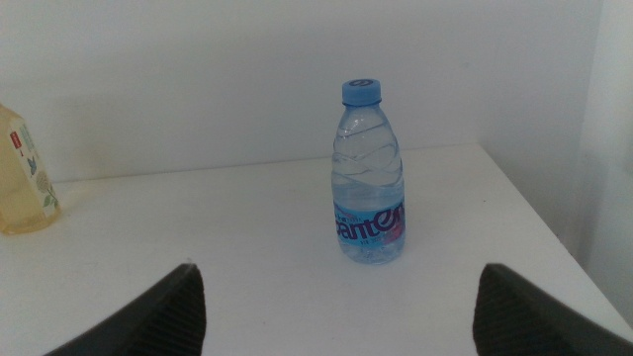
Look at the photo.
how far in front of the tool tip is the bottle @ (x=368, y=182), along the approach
~24.8 cm
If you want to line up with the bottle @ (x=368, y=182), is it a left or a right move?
right
